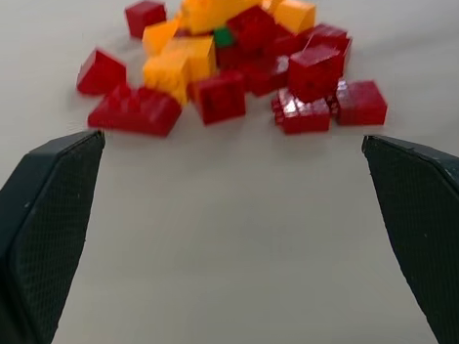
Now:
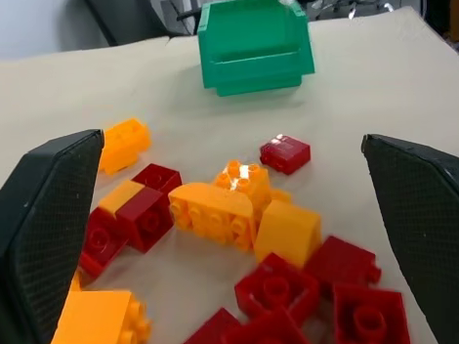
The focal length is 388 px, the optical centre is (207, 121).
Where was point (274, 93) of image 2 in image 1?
out of view
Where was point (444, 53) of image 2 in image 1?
out of view
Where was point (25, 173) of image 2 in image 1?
on the gripper
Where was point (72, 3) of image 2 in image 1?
out of view
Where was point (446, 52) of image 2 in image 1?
out of view
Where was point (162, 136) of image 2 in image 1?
out of view
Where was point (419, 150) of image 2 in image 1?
on the gripper
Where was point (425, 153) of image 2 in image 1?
on the gripper
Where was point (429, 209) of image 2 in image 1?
on the gripper
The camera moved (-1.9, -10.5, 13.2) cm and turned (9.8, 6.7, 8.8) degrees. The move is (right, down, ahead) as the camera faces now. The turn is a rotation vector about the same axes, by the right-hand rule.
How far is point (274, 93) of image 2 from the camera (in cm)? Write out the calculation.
Match in image 1: out of view, so can't triangulate
Depth: about 43.4 cm
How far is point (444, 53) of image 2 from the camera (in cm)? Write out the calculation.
Match in image 1: out of view, so can't triangulate
Depth: about 44.9 cm
